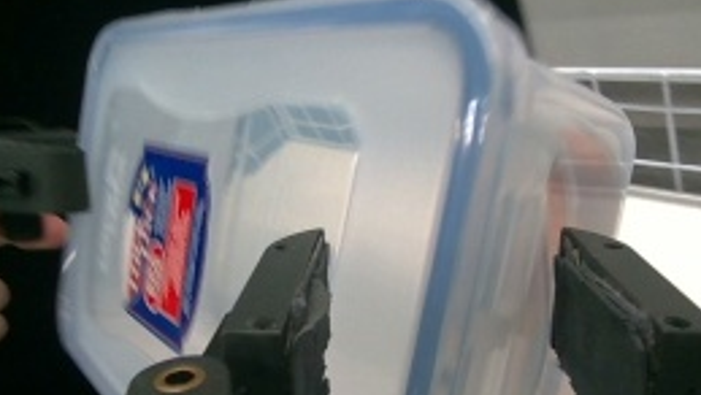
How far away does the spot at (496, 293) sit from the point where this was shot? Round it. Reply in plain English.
The spot at (496, 293) lies at roughly 9 cm from the camera.

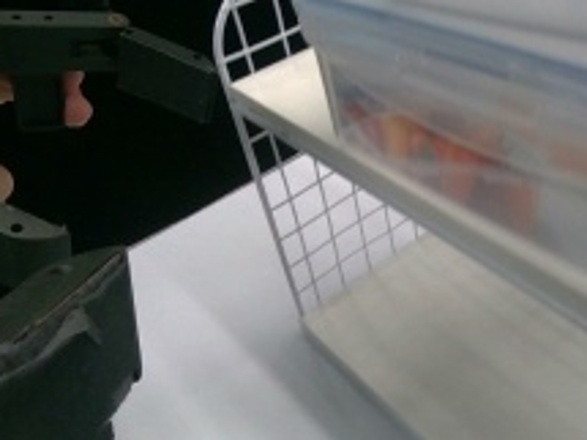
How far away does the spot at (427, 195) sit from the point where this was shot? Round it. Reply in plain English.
The spot at (427, 195) lies at roughly 21 cm from the camera.

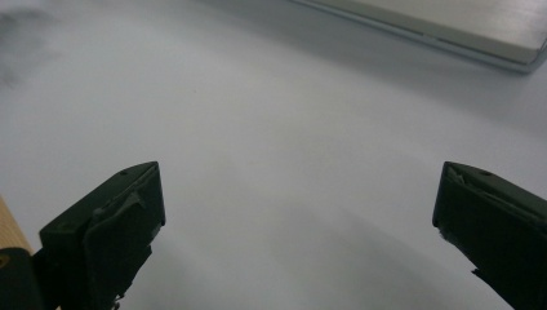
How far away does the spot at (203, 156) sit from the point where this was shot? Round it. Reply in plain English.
The spot at (203, 156) lies at roughly 17 cm from the camera.

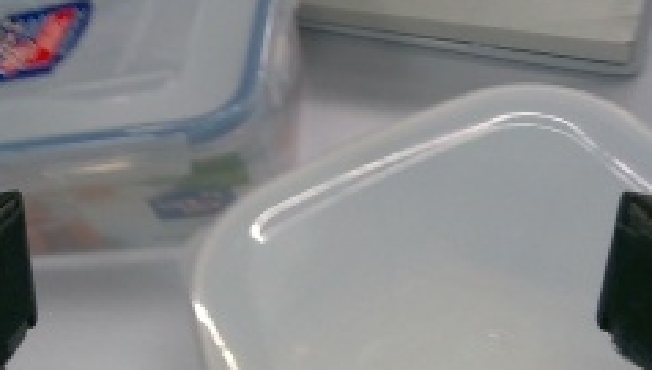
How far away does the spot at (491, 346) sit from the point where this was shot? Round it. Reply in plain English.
The spot at (491, 346) lies at roughly 19 cm from the camera.

